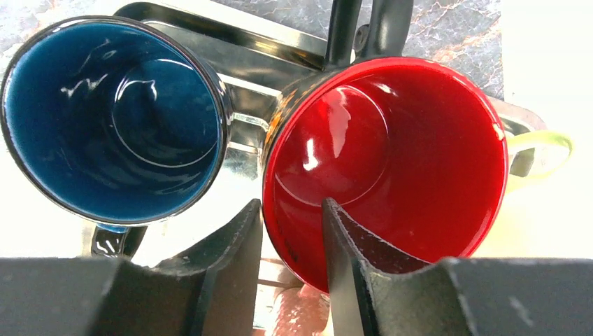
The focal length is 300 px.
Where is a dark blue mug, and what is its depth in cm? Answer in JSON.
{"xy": [116, 103], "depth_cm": 19.1}
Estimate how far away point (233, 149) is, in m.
0.22
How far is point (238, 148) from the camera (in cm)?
22.1
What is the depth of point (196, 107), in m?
0.20
